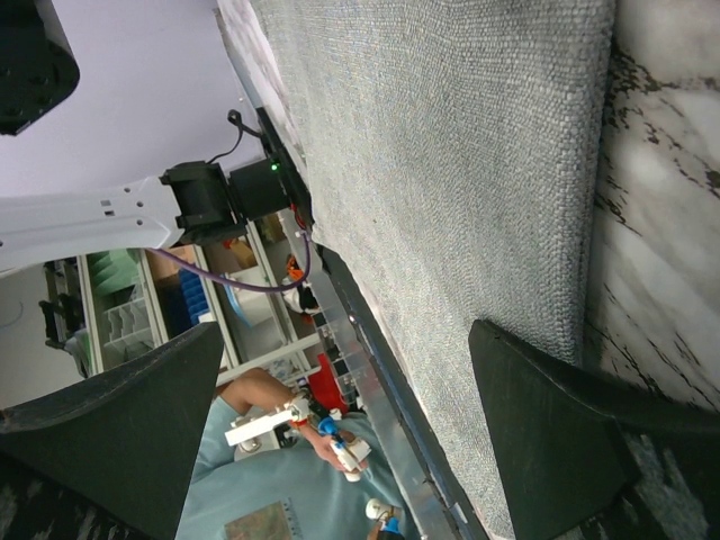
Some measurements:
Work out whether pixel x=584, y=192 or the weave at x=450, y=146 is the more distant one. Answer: That's the weave at x=450, y=146.
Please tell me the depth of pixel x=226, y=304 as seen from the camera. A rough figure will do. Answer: About 2446 millimeters.
